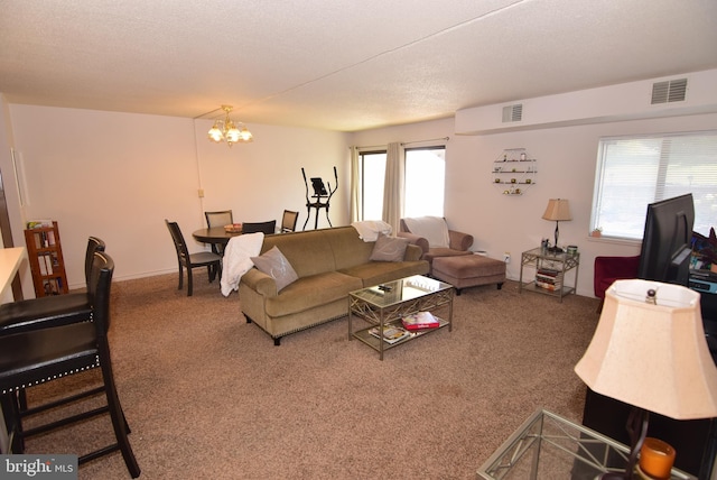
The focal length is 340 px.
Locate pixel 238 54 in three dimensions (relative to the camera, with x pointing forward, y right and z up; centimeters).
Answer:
(251, -88, 135)

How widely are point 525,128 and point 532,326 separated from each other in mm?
2547

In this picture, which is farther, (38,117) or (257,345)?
(38,117)

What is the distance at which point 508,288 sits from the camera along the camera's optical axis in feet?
15.0

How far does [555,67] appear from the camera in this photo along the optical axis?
288 centimetres

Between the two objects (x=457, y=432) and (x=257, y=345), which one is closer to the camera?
(x=457, y=432)

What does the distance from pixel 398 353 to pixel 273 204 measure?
4.26 meters

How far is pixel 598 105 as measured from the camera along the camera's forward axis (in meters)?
3.50

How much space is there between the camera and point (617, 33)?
2172mm

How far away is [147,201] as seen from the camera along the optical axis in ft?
16.6

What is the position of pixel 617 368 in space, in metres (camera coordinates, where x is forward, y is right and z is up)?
(0.82, 0.62, -0.30)

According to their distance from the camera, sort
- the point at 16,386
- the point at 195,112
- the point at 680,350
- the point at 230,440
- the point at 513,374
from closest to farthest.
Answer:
1. the point at 680,350
2. the point at 16,386
3. the point at 230,440
4. the point at 513,374
5. the point at 195,112

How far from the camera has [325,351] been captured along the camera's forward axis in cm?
293

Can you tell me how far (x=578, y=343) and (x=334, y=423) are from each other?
2.31 m

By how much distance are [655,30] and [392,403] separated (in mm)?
2872

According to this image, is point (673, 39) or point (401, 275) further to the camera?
point (401, 275)

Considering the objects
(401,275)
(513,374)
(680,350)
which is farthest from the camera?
(401,275)

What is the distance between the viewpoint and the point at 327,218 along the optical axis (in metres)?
6.78

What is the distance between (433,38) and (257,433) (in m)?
2.70

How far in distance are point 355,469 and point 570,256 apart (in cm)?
370

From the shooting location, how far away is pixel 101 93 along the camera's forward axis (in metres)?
3.61

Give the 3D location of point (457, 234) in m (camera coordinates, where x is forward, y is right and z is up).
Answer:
(5.18, 1.49, 0.08)

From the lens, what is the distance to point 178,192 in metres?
5.29
